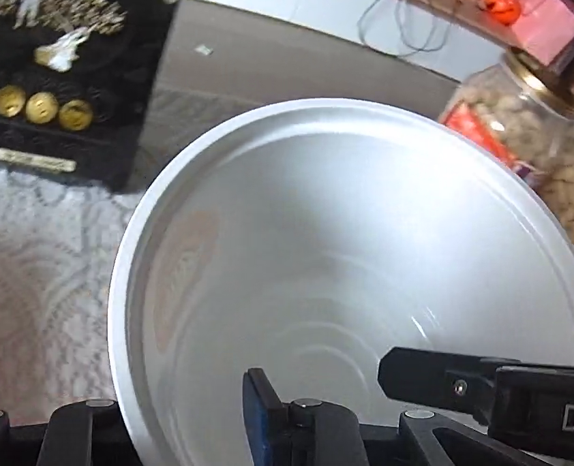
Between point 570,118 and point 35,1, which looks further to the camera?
point 570,118

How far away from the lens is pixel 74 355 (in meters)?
0.23

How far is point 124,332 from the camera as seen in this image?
4.16 inches

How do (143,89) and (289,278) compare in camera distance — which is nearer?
(289,278)

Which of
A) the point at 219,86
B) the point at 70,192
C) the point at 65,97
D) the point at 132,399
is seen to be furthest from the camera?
the point at 219,86

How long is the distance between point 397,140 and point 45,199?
217mm

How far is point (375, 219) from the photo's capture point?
18.0 cm

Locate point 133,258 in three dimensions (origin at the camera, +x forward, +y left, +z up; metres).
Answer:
(0.118, 0.036, -0.006)

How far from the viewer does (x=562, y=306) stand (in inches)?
5.97

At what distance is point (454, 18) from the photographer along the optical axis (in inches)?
63.66

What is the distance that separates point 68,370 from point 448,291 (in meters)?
0.18

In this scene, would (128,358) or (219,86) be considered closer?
(128,358)

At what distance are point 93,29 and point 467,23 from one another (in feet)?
5.66

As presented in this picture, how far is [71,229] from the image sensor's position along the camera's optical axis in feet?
0.91

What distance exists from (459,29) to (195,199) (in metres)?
1.79

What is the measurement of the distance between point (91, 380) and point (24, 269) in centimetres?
7.4

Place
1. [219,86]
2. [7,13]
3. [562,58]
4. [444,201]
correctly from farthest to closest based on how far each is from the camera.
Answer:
1. [562,58]
2. [219,86]
3. [7,13]
4. [444,201]

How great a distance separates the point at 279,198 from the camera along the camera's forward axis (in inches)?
6.56

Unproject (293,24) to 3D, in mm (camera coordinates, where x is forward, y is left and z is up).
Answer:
(1578, -39, 682)

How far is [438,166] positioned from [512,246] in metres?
0.04

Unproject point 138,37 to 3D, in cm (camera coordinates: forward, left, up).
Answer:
(24.6, 7.5, 10.4)

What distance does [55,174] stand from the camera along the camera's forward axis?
0.944 feet

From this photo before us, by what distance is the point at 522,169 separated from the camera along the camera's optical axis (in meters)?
0.42
